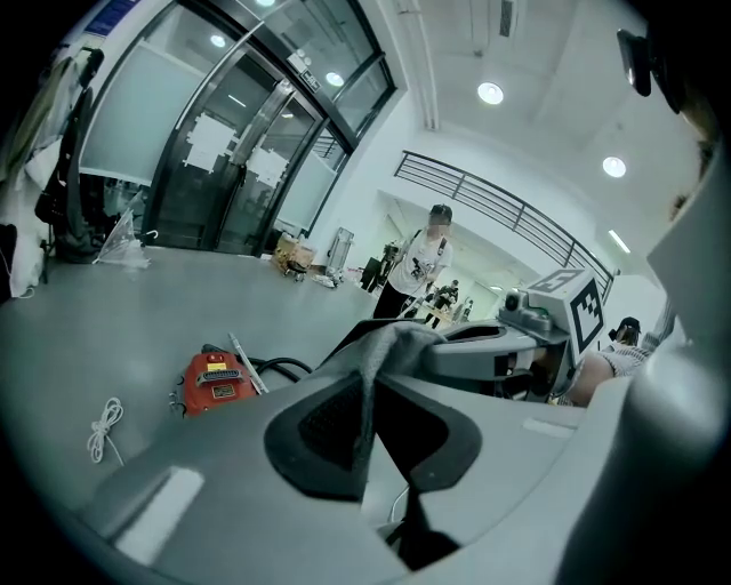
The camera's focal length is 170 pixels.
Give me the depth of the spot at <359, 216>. 3.93 m.
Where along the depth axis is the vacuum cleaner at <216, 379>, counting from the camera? 0.39 m.
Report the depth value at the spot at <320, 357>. 1.36 m.
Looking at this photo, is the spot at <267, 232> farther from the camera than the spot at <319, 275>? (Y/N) N.
